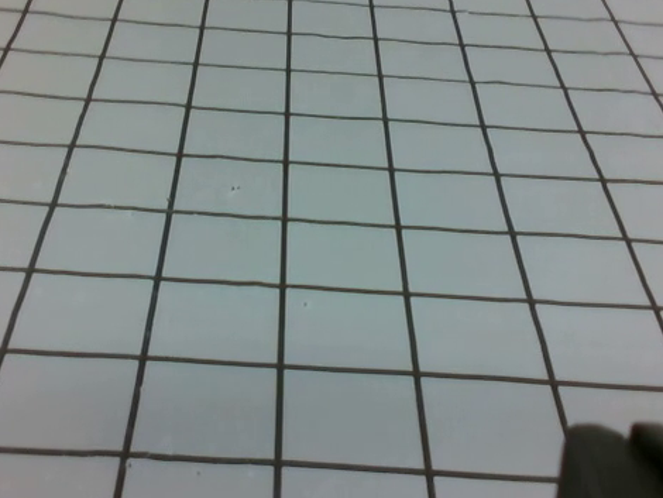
Checking: how far is pixel (x=638, y=236) from my camera right now?
1: 17.1 in 2: 33.8 in 3: 8.6 in 4: 4.4 in

1

Looking from the camera, how much further away is pixel (x=576, y=45) than pixel (x=295, y=429)?
1: 6.9 in 2: 4.8 in 3: 9.8 in

3

Work out how far pixel (x=253, y=440) is from the camera's viewpoint.
1: 44.5 in 2: 23.4 in 3: 6.5 in 4: 12.3 in

4

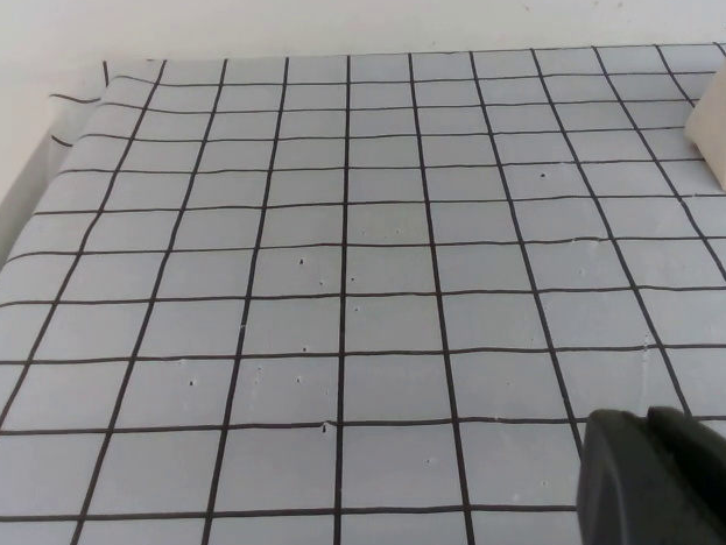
Checking: how far is pixel (x=41, y=523) from my camera right now?
1: 10.1 in 2: 4.8 in

1

Looking from the camera, how much further away is pixel (x=425, y=27) than the pouch near (x=718, y=134)?
1: 1.3 in 2: 9.6 in 3: 4.9 in 4: 2.5 in

3

Work out how far pixel (x=563, y=257) is from the camera's viewpoint.
1: 26.7 in 2: 14.3 in

2

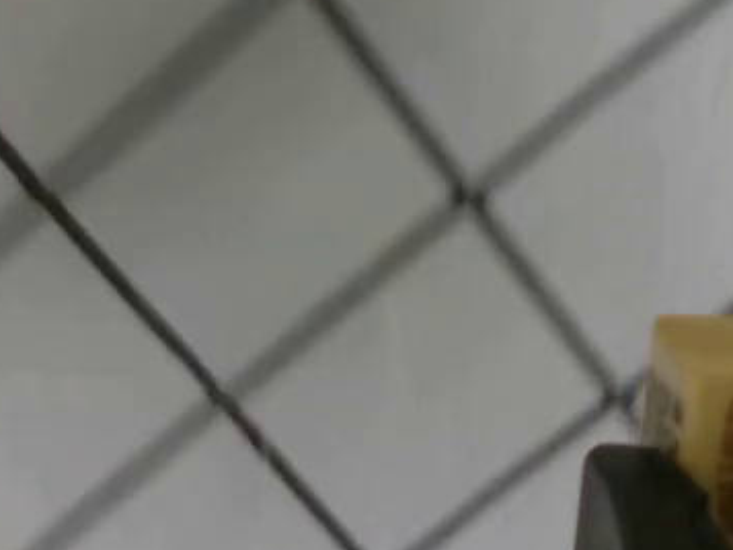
Checking: how far is pixel (x=132, y=200) from my camera right now?
1: 16.1 in 2: 33.1 in 3: 68.1 in 4: 7.8 in

4

Work out how far pixel (x=103, y=444) is from the camera's viewpoint.
1: 4.8 in 2: 8.0 in 3: 2.8 in

2

